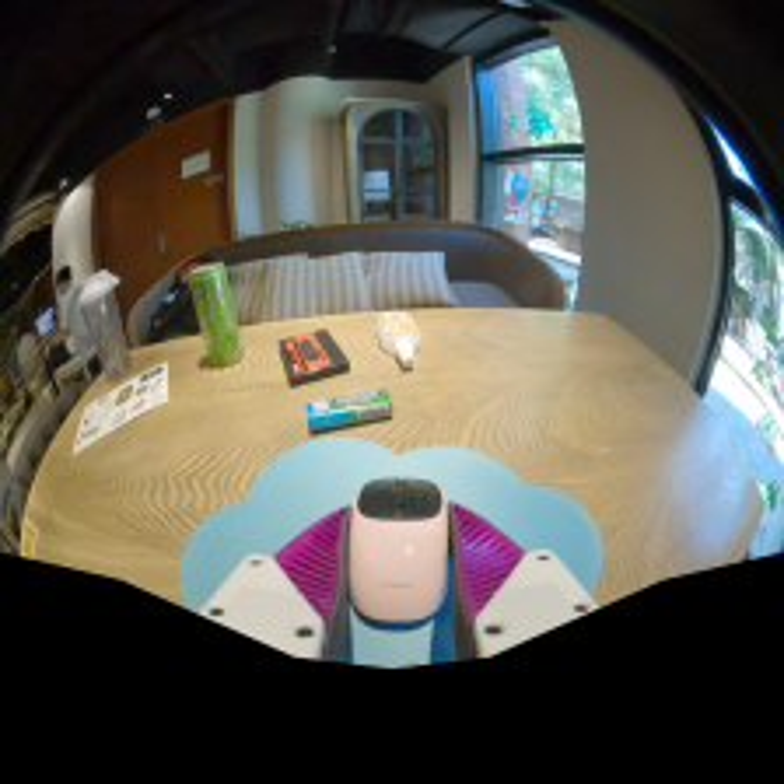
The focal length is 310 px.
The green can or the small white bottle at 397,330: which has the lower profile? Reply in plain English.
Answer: It's the small white bottle.
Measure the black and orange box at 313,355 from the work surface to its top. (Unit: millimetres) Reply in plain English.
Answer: Its top is 17 millimetres up.
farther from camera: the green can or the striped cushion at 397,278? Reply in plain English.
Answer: The striped cushion is the more distant one.
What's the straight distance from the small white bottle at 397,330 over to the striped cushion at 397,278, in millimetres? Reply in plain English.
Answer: My estimate is 792 millimetres.
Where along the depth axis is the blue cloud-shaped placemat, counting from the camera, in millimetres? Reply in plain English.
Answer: 241 millimetres, roughly.
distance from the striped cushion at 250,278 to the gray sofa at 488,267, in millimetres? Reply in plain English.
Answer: roughly 1092 millimetres
